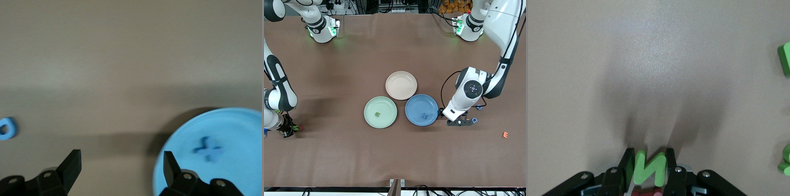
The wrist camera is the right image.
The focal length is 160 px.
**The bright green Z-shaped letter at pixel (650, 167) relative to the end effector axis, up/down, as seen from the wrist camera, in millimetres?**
down: 4 millimeters

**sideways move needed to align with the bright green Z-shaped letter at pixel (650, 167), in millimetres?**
right: 2 millimeters

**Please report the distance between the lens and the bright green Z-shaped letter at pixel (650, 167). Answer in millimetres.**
149 millimeters

